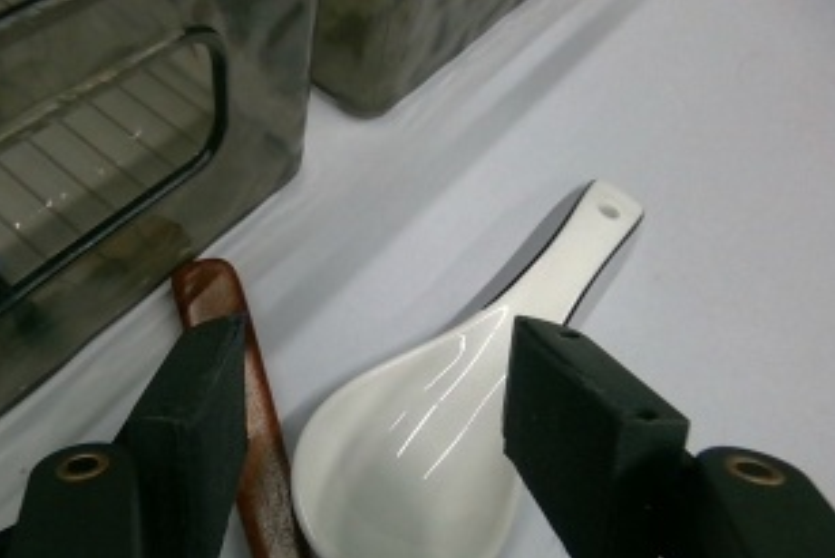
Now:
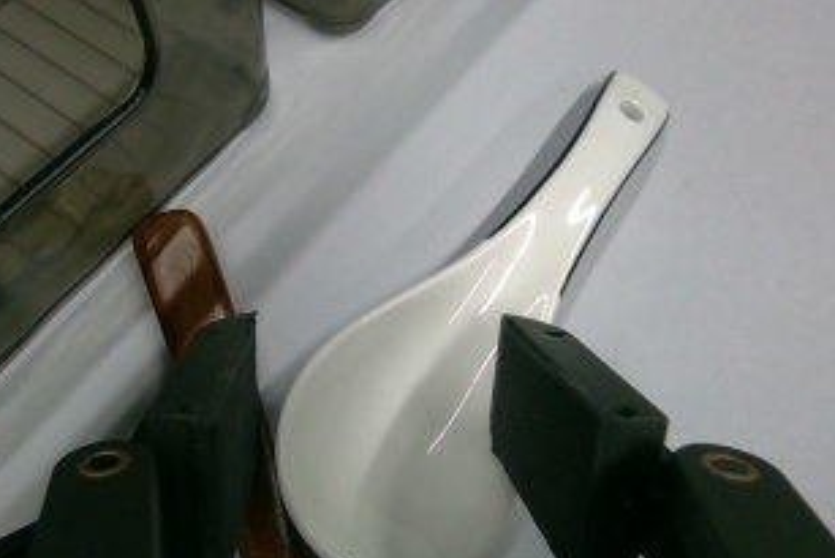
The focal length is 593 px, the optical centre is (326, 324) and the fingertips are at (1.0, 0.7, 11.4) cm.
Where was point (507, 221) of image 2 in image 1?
[500, 295]
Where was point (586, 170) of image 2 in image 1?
[569, 255]
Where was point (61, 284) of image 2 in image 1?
[101, 317]
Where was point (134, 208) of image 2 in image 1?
[174, 255]
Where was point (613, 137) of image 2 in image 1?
[592, 230]
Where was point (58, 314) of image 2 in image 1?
[95, 343]
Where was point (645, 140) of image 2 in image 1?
[621, 233]
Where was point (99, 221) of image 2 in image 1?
[141, 264]
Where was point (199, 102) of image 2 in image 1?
[244, 169]
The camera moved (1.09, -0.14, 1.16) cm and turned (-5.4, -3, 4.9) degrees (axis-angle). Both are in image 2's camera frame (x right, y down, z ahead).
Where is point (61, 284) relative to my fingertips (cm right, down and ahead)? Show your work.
Match in image 1: (101, 317)
Lens distortion: small
Corrected for the turn = (101, 317) rotated by (5.4, 3, -4.9) degrees = (133, 279)
Disparity in x = 133 - 61 = 72 px
Pixels from centre = 133 - 326 = -193 px
Depth = (focal length * move right - pixels from centre * move ahead) / disparity = (593 * 1.09 - (-193) * 1.16) / 72 = (646.37 - (-223.88)) / 72 = 870.25 / 72 = 12.1 cm
Right of the camera = (x - centre x) * depth / focal length = (61 - 326) * 12.1 / 593 = -5.4 cm
Down from the camera = (y - centre y) * depth / focal length = (284 - 324) * 12.1 / 593 = -0.8 cm
From the fingertips = (right, down, depth) - fingertips = (-5.4, -0.8, 12.1) - (1.0, 0.7, 11.4) = (-6.4, -1.5, 0.7) cm
If I closed now, would that point be between the fingertips? no
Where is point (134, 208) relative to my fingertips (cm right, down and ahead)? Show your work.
Match in image 1: (174, 255)
Lens distortion: small
Corrected for the turn = (174, 255) rotated by (5.4, 3, -4.9) degrees = (197, 211)
Disparity in x = 197 - 134 = 63 px
Pixels from centre = 197 - 326 = -129 px
Depth = (focal length * move right - pixels from centre * move ahead) / disparity = (593 * 1.09 - (-129) * 1.16) / 63 = (646.37 - (-149.64)) / 63 = 796.01 / 63 = 12.6 cm
Right of the camera = (x - centre x) * depth / focal length = (134 - 326) * 12.6 / 593 = -4.1 cm
Down from the camera = (y - centre y) * depth / focal length = (208 - 324) * 12.6 / 593 = -2.5 cm
From the fingertips = (right, down, depth) - fingertips = (-4.1, -2.5, 12.6) - (1.0, 0.7, 11.4) = (-5.1, -3.2, 1.2) cm
If I closed now, would that point be between the fingertips? no
